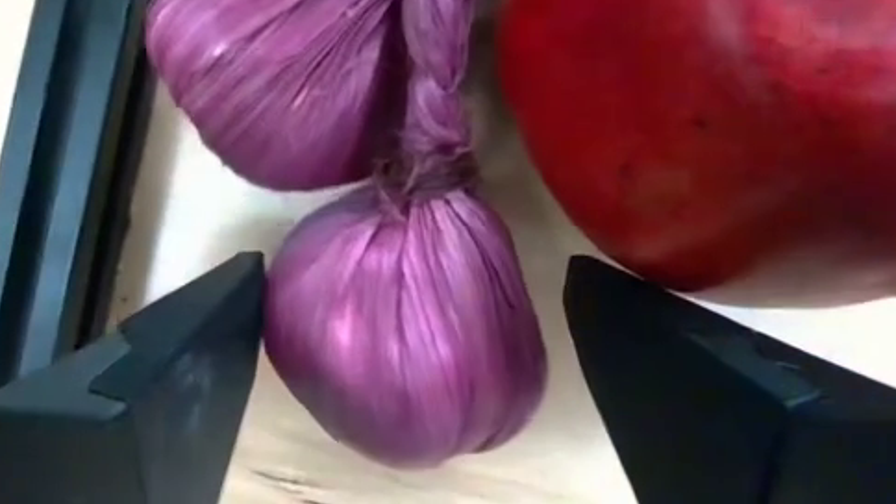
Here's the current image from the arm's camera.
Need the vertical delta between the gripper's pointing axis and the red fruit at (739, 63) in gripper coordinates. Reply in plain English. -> Jog 4.5 centimeters up.
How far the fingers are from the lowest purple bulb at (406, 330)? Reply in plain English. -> 2.4 centimeters.
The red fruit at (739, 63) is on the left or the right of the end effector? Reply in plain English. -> For the red fruit at (739, 63), it's right.
